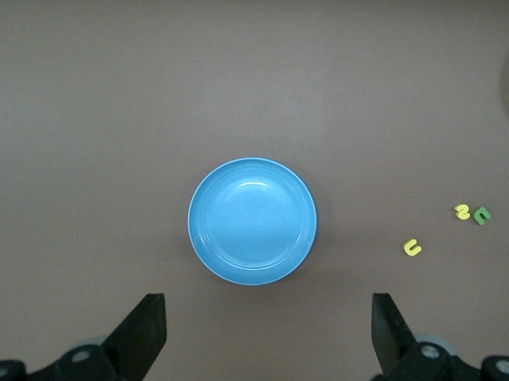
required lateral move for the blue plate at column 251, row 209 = Left.
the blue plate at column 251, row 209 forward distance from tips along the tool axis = 0.388 meters.
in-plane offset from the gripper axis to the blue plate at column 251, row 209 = 0.054 meters to the left, 0.038 meters down.
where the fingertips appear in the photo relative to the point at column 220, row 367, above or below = Above.
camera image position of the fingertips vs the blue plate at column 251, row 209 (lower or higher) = Lower.
